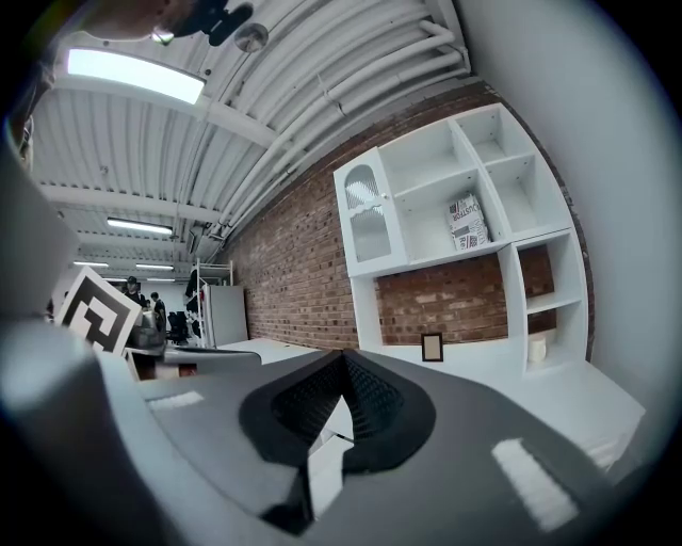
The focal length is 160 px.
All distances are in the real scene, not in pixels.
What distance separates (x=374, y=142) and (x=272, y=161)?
4.004 feet

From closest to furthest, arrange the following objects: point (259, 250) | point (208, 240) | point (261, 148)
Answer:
point (261, 148) < point (259, 250) < point (208, 240)

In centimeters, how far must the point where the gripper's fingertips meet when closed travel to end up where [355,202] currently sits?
79.4

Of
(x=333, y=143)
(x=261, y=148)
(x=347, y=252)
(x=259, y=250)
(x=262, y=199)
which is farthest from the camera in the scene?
(x=259, y=250)

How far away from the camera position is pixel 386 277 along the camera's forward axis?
1.002m

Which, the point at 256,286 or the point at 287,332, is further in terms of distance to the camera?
the point at 256,286

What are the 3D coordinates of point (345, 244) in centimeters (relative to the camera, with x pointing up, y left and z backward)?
(13.3, -2.1, -80.6)

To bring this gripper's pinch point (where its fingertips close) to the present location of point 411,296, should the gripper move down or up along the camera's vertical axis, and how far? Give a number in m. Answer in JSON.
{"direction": "down", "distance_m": 0.101}

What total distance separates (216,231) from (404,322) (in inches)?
126.59

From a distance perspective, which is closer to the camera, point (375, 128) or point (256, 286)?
point (375, 128)

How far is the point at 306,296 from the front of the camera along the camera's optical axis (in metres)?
1.446

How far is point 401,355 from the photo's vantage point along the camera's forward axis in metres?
0.830

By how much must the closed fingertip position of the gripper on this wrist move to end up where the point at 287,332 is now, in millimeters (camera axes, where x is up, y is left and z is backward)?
(-601, 574, -1500)

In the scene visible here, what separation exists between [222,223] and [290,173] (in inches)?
59.06

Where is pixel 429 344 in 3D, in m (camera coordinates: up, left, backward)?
(-0.390, -0.465, -0.741)

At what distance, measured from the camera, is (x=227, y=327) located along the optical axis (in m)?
1.870

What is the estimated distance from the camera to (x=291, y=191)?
5.550ft

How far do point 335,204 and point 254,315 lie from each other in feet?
6.156

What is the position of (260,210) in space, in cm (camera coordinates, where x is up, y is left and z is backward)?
(88.8, 119.2, -213.7)

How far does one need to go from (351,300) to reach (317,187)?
1.101 meters

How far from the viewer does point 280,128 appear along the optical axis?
1.294 m

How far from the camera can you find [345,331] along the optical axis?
3.860ft

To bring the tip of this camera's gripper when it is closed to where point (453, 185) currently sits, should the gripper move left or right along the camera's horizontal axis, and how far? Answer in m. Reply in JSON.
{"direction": "right", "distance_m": 0.505}

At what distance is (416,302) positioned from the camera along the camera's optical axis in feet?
2.899

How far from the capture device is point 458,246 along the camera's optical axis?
67.1 cm

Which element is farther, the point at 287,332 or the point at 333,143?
the point at 287,332

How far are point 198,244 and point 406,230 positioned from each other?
4.179 meters
